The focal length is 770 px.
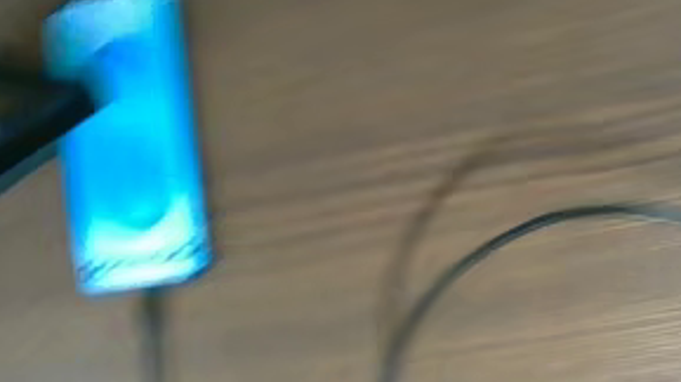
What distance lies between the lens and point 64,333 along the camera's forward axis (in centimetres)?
43.7

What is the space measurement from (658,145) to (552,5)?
8.1 cm

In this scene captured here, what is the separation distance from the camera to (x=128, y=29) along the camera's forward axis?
41.5cm

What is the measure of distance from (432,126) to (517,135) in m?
0.04

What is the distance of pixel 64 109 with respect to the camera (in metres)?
0.34

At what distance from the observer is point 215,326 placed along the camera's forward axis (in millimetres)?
408

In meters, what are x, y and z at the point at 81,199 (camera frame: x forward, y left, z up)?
(0.425, 0.141, -0.004)

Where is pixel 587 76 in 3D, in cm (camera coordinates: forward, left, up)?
(34.8, -11.5, 5.3)

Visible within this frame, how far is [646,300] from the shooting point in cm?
34.0

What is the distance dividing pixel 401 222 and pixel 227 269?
9.8cm

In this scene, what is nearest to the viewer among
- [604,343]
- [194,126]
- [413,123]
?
[604,343]

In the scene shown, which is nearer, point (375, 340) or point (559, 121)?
point (559, 121)

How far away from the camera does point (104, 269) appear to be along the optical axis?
0.42 m

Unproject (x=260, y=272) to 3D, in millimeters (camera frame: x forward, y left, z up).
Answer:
(399, 41, -42)

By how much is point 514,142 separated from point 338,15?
0.11 meters

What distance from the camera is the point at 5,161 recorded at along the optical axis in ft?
1.06

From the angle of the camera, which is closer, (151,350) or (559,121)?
(559,121)

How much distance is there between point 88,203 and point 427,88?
19.6cm

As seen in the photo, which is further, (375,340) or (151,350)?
(151,350)

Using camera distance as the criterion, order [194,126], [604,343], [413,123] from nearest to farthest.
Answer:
[604,343] → [413,123] → [194,126]

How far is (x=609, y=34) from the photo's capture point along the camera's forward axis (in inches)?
13.59

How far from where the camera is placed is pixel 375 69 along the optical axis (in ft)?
1.25

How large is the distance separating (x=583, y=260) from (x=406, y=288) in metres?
0.09
